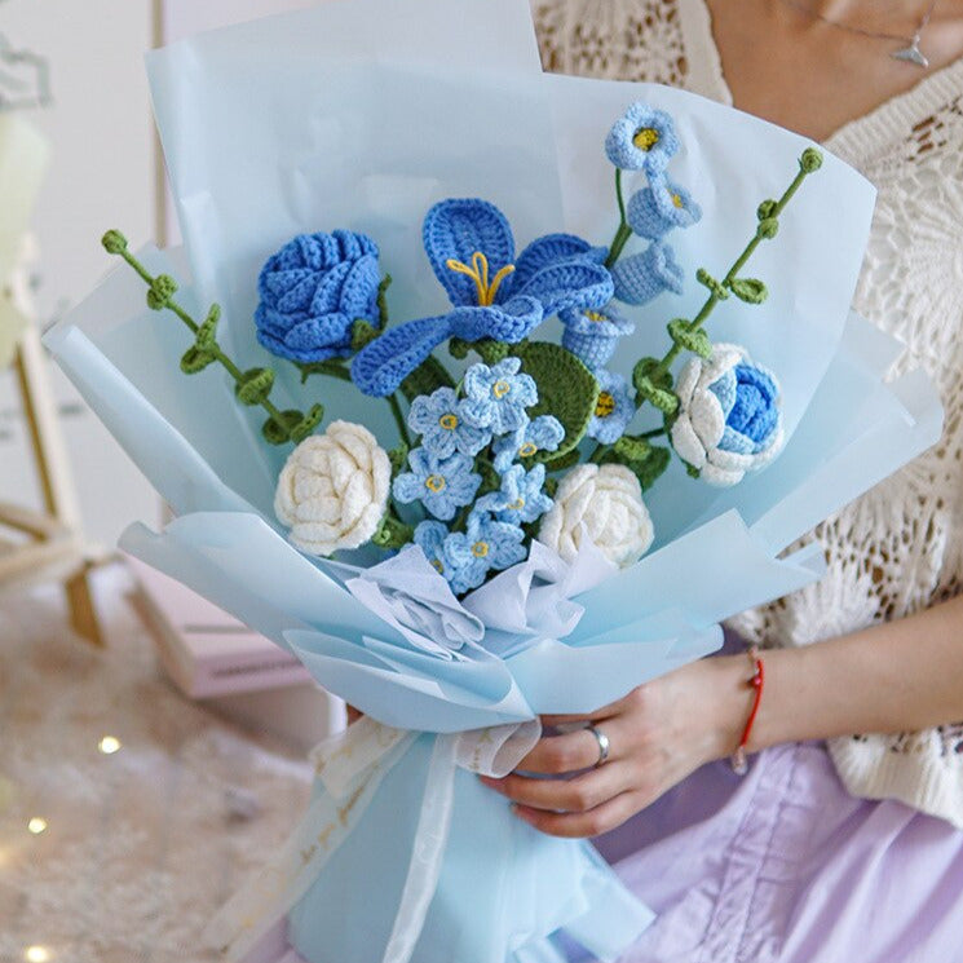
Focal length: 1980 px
What length does the red string bracelet at (752,714) have?
Answer:
I'd guess 6.0 cm.
